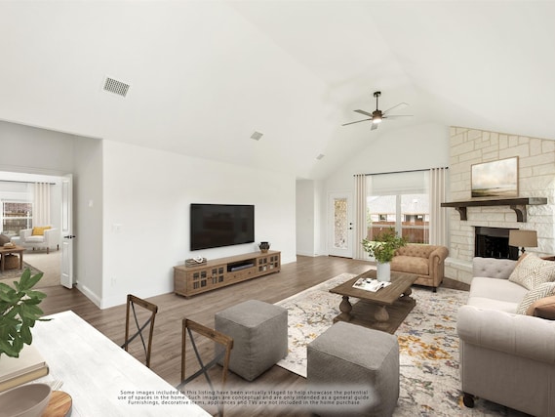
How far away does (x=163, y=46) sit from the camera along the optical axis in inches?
114

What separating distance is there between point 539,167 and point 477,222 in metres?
1.46

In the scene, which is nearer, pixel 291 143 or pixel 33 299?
pixel 33 299

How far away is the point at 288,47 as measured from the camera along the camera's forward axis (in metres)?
3.53

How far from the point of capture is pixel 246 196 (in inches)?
240

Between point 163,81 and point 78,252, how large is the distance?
3386 mm

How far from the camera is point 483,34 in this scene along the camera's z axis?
91.7 inches

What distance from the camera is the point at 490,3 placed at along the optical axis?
196 cm

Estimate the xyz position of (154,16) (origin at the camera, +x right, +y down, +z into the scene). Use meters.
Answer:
(-1.20, -1.86, 2.58)

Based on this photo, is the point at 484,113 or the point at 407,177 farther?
the point at 407,177

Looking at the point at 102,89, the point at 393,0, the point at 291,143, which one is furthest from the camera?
the point at 291,143

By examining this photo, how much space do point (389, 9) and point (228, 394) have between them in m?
3.59

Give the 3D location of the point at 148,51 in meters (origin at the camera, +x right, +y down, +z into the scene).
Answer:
(-1.40, -1.70, 2.88)

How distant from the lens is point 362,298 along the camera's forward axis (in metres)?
3.21

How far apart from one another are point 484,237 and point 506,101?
3.11 metres

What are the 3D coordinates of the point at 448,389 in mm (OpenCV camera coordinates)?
(1331, 1413, 2192)

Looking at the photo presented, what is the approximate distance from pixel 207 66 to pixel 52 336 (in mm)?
3128

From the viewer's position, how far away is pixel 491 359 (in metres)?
1.89

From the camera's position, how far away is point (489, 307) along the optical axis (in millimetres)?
2610

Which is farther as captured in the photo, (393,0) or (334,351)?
(393,0)

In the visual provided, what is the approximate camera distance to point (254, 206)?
6.26 meters

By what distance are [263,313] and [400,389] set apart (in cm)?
122

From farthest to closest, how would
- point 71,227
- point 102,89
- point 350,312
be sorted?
1. point 71,227
2. point 350,312
3. point 102,89
